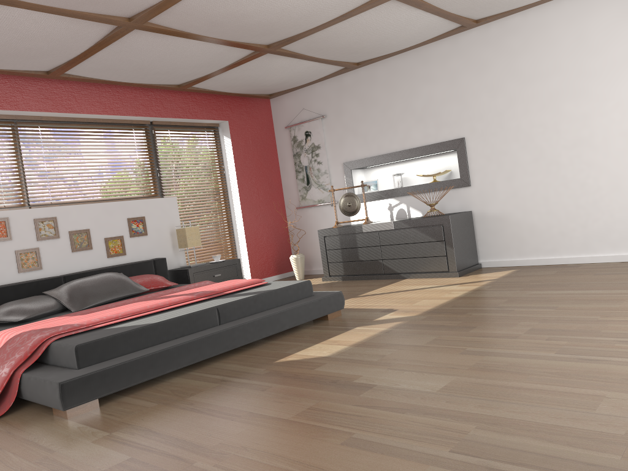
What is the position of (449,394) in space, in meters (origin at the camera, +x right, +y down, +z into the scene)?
(0.55, 0.65, 2.22)

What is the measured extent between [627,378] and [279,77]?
15.4 feet

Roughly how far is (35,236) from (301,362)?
314 centimetres

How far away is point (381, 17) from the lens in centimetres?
457

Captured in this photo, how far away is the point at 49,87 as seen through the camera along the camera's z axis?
5171 millimetres

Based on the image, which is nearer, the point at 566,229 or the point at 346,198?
the point at 566,229

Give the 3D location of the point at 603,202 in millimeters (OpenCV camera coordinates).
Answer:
(2595, -294, 4880)

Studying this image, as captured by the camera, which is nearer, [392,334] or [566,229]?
[392,334]

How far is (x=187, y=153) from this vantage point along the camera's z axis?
653cm

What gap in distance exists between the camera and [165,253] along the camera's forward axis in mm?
5861

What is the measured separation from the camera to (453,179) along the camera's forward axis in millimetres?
5768

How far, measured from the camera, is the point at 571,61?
491cm

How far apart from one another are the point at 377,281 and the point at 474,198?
4.37 ft

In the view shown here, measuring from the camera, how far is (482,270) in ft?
18.1

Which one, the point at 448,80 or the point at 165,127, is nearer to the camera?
the point at 448,80

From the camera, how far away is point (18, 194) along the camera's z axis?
16.6 ft

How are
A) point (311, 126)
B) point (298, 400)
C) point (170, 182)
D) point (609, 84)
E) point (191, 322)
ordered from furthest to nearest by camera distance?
point (311, 126)
point (170, 182)
point (609, 84)
point (191, 322)
point (298, 400)

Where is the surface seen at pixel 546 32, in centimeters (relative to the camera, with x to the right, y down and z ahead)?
(214, -187, 501)

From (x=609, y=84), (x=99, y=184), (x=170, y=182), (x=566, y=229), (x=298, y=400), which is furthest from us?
(x=170, y=182)

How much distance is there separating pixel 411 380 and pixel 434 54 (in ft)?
14.0

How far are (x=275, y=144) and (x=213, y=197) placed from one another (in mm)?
1240

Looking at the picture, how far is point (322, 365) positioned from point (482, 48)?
13.0ft

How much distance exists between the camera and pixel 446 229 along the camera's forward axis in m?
5.30
